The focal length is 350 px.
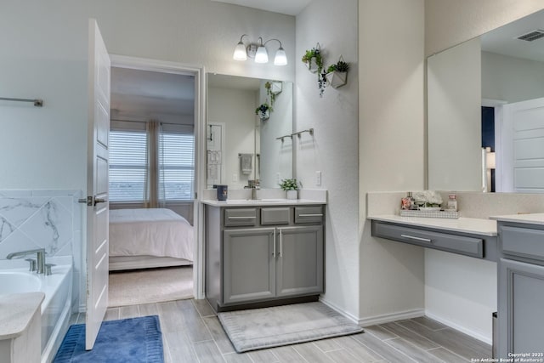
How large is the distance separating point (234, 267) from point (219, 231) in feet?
1.00

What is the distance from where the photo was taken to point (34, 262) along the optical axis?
256 centimetres

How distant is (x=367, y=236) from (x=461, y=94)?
4.10 ft

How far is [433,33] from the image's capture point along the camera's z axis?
2.75 metres

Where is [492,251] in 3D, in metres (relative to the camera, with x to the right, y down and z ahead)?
(1.13, 0.36, 1.78)

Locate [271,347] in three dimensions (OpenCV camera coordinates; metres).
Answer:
(0.00, 1.07, 2.25)

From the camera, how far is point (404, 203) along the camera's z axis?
105 inches

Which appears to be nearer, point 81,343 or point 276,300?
point 81,343

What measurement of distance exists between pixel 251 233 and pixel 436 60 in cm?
201

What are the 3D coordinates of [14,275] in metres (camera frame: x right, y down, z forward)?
(-1.85, 0.67, 2.49)

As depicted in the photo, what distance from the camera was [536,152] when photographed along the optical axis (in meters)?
2.08

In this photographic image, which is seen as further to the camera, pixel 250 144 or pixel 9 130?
pixel 250 144

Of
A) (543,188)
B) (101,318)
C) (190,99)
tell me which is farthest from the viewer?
(190,99)

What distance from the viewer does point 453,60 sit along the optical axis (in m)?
2.60

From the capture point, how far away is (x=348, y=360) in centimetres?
210

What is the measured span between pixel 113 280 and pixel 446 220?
340 cm

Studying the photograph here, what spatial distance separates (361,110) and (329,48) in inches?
29.2

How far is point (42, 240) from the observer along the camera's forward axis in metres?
2.83

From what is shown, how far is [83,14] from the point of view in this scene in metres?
2.93

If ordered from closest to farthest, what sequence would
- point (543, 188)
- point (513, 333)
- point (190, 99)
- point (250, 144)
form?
point (513, 333), point (543, 188), point (250, 144), point (190, 99)

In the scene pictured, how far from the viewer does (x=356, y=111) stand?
2.64 metres

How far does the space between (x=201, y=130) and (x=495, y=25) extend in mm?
2406

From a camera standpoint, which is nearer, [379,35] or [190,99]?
[379,35]
